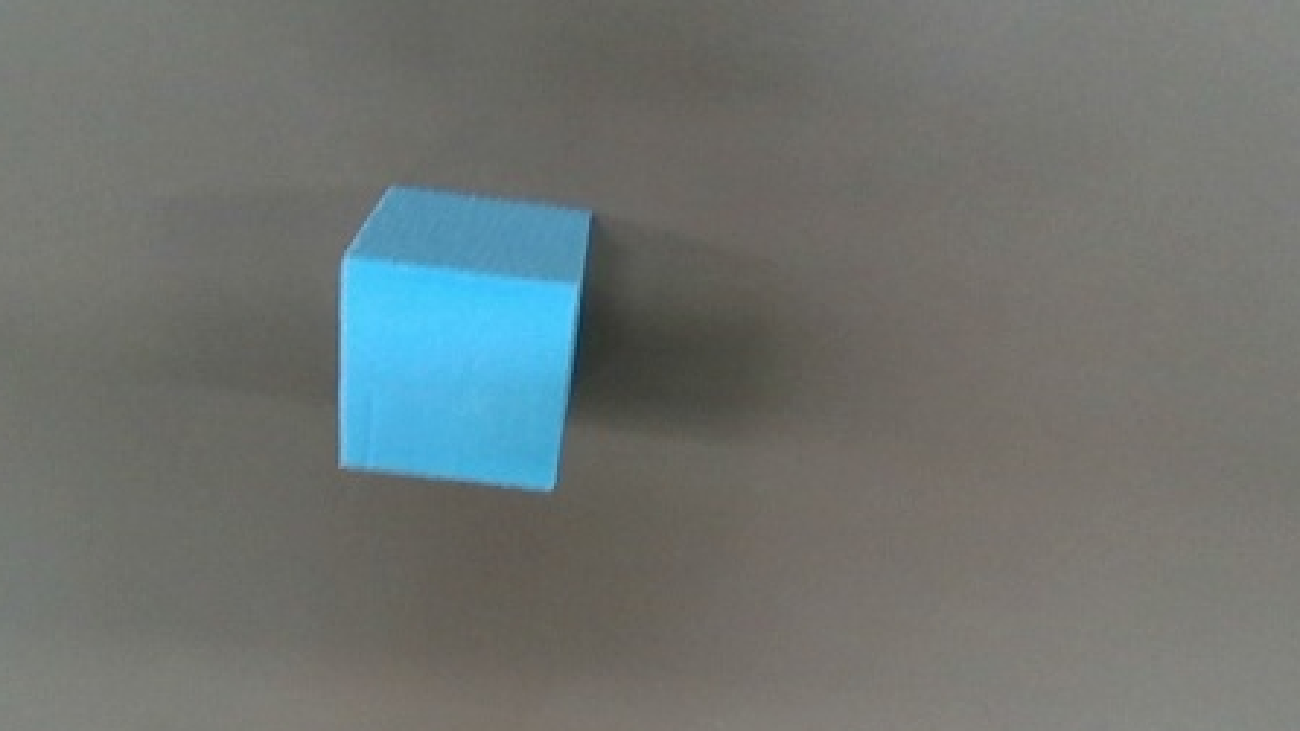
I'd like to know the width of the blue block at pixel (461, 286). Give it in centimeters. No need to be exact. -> 6 cm
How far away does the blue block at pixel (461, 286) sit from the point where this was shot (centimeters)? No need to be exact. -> 26 cm
